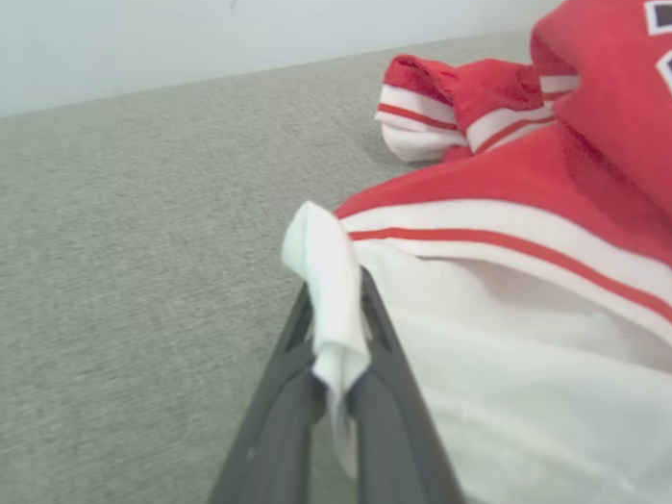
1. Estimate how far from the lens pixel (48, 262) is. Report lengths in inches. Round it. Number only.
7
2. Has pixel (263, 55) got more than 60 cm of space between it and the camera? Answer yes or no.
No.
